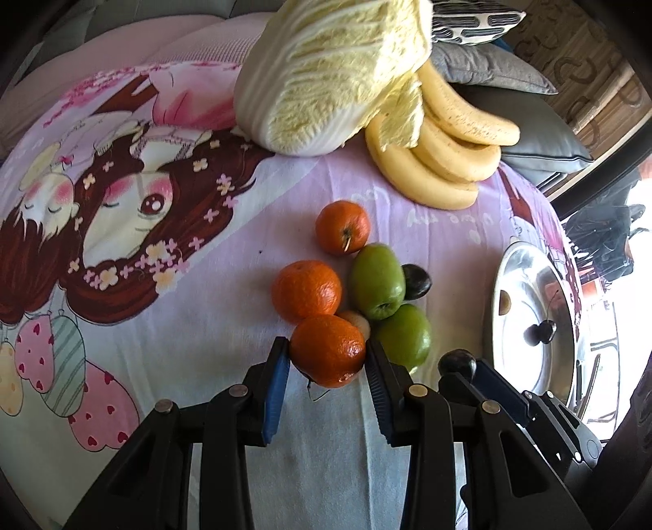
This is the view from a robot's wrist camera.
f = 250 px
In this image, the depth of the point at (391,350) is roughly 143 mm.
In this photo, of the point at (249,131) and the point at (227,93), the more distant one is the point at (227,93).
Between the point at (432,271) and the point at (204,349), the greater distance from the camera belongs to the point at (432,271).
